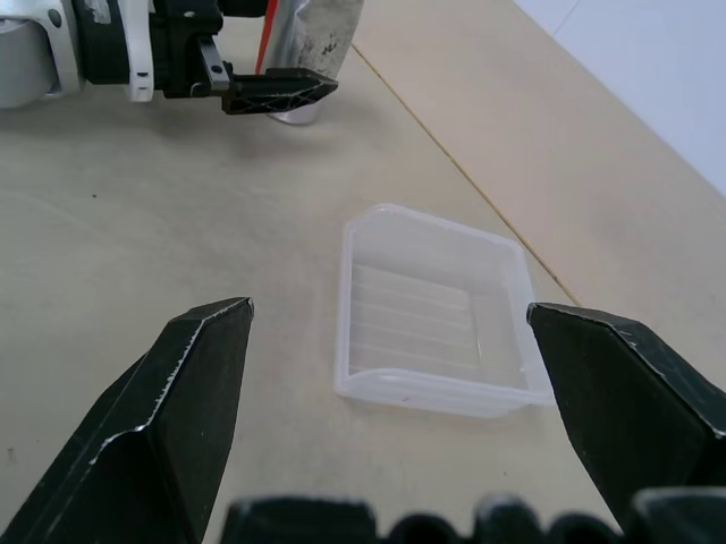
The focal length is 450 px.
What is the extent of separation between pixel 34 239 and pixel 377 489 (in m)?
0.19

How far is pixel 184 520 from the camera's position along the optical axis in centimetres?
6.6

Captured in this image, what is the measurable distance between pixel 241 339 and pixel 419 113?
0.35 m

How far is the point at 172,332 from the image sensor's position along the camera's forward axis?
0.07 metres

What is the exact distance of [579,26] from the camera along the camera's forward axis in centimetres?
67.9

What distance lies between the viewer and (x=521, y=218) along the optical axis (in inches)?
14.59

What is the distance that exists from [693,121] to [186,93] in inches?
26.48

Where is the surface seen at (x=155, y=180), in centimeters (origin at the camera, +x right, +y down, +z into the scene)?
(-11.2, -5.0, 25.0)

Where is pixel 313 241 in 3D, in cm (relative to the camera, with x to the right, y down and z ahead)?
(-2.5, -1.7, 26.9)

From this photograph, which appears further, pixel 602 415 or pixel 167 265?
pixel 167 265

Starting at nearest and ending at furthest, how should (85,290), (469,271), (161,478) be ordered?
(161,478) < (85,290) < (469,271)

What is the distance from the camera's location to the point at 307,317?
0.24 m

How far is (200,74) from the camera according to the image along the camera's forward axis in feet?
0.80

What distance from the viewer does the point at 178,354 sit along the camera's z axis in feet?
0.23

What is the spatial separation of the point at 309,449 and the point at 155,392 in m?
0.15

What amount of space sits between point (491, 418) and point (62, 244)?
9.24 inches

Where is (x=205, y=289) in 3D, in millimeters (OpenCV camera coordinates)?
(-75, 10, 225)

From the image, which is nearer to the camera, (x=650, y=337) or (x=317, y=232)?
(x=650, y=337)

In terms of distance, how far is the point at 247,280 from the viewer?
9.34 inches

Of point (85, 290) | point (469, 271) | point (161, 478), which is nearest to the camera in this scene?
point (161, 478)

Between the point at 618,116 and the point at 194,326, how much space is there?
2.338 feet

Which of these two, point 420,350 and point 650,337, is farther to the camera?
point 420,350

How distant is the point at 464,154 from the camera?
394 mm
